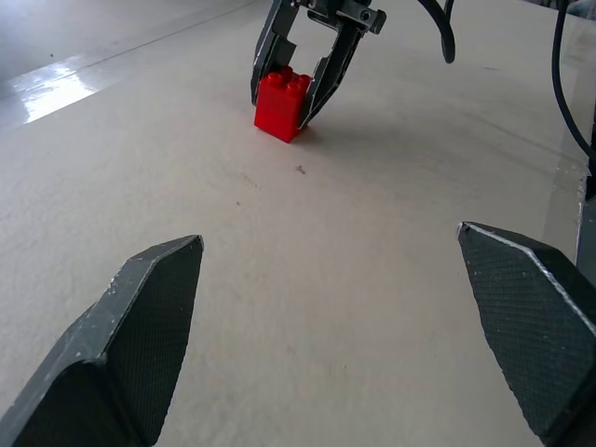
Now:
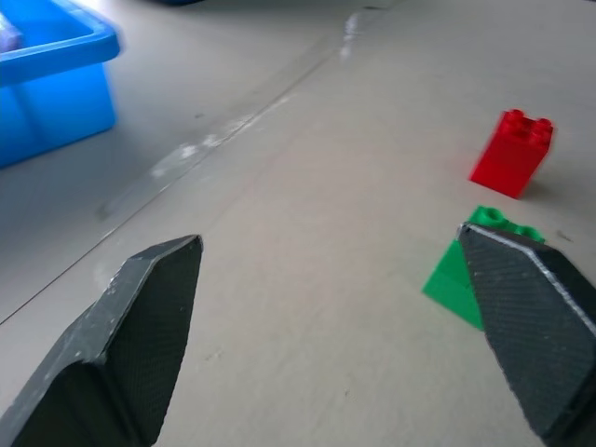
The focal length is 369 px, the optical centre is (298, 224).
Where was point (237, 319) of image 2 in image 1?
out of view
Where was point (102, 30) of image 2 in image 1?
out of view
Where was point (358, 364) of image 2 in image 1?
[39, 222]
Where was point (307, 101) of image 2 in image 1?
[147, 50]
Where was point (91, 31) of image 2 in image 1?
out of view
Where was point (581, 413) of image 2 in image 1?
on the gripper
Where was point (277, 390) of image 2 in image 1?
out of view
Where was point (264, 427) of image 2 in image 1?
out of view
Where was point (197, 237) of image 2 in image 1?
on the gripper
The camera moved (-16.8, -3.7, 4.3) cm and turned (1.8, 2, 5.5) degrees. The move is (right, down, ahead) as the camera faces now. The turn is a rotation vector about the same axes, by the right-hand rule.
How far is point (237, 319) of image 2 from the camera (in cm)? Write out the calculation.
Same point in image 1: out of view, so can't triangulate
Depth ~ 15.5 cm
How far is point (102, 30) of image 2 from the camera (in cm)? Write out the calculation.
Same point in image 1: out of view, so can't triangulate
Depth ~ 21.0 cm
